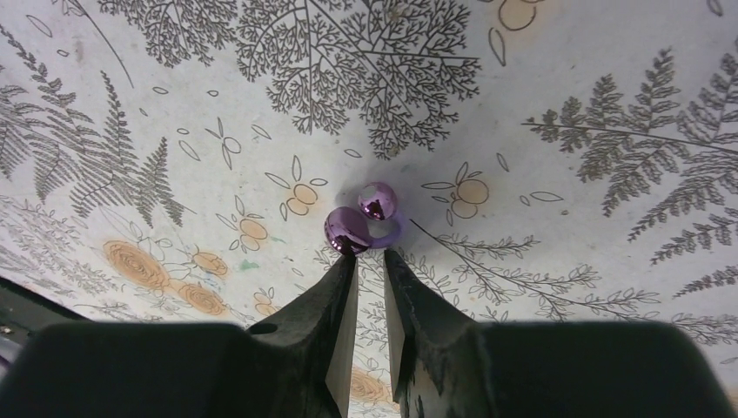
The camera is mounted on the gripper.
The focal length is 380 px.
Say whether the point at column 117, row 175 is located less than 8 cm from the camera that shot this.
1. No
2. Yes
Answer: 1
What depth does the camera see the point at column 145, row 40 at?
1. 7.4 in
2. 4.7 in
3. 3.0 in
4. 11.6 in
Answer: 2
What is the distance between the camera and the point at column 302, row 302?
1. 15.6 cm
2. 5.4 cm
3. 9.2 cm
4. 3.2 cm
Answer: 3
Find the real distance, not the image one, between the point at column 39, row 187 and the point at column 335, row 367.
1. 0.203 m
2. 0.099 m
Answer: 1
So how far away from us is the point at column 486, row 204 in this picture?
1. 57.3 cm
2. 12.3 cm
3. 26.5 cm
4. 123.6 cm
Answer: 2
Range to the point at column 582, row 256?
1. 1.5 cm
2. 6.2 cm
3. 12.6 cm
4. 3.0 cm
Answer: 3
